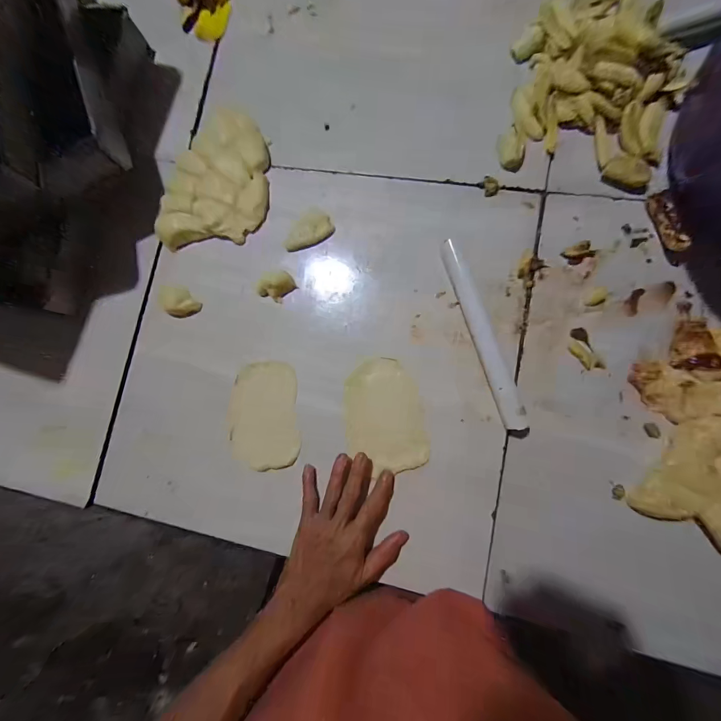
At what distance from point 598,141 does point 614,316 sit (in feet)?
0.716

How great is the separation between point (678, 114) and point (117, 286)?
2.555ft

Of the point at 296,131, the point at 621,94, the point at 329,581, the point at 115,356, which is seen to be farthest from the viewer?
the point at 115,356

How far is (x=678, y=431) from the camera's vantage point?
13.47 inches

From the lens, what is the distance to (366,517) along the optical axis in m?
0.354

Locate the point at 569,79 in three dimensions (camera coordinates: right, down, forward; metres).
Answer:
(0.247, -0.332, 0.375)

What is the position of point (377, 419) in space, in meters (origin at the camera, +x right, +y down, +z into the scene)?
(0.021, 0.072, 0.389)

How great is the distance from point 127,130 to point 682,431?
802 mm

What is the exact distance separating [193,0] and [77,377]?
602 mm

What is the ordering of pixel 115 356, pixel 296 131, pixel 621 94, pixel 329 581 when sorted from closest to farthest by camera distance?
pixel 329 581, pixel 621 94, pixel 296 131, pixel 115 356

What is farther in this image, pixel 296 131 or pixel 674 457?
pixel 296 131

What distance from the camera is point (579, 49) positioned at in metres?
0.376

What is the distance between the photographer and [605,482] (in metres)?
0.354

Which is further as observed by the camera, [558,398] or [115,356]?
[115,356]

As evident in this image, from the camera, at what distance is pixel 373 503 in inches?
14.21

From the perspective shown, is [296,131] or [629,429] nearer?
[629,429]

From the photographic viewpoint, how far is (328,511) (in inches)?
14.11

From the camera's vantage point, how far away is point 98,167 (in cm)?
42.9

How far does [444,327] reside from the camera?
400 millimetres

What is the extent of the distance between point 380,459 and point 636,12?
0.578m

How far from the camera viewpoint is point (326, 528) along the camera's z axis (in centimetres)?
35.3

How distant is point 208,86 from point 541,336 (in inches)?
23.69

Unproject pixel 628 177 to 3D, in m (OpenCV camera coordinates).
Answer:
(0.315, -0.215, 0.373)
